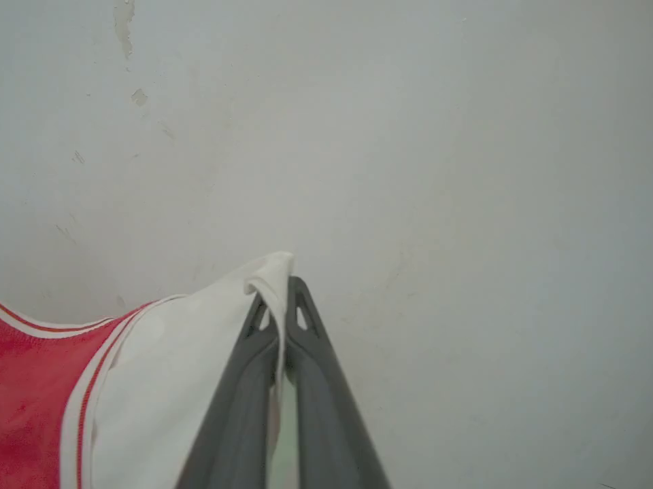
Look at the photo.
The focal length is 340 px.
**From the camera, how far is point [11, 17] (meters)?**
0.301 meters, roughly.

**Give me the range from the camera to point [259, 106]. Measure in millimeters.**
Looks like 350 millimeters.

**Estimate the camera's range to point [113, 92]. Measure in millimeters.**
I'd estimate 331 millimeters.

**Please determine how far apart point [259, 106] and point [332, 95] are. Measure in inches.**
They're about 3.1 inches apart.

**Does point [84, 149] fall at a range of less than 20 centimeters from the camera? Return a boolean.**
false

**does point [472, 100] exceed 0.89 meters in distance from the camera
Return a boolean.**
false

